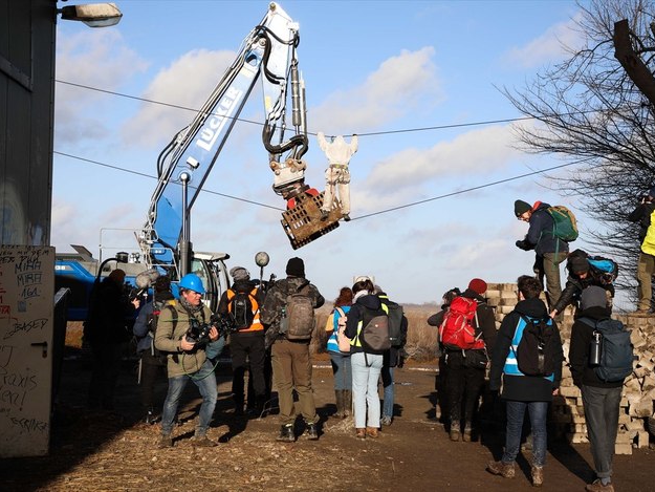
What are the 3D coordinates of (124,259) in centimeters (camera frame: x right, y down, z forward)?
(-477, 32, 2210)

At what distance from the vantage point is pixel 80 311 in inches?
935

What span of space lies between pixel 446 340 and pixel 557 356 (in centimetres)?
267

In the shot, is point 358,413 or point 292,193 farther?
point 292,193

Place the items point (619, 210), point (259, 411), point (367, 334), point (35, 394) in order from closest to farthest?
point (35, 394)
point (367, 334)
point (259, 411)
point (619, 210)

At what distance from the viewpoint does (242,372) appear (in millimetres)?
13611

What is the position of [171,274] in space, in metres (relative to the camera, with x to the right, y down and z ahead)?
(-3.77, 0.68, 22.77)

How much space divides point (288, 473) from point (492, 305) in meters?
5.21

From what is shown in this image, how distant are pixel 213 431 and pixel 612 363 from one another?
5.27 m

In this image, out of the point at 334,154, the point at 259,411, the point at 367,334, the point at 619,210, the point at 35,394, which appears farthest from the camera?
the point at 619,210

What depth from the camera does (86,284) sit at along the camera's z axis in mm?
24036

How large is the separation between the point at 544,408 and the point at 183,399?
788 centimetres

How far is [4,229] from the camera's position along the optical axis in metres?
11.7

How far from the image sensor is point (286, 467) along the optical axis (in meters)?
9.84

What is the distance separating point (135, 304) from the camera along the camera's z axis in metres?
18.0

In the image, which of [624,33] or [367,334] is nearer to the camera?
[367,334]

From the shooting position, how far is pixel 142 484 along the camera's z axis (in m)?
8.67

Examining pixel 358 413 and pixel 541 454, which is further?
pixel 358 413

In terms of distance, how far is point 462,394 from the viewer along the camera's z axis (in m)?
12.2

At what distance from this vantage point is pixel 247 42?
2238cm

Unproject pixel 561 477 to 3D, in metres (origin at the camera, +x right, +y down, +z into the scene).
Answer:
(2.48, 2.46, 10.05)

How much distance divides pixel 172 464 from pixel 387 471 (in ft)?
7.41

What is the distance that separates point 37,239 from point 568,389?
24.9 feet
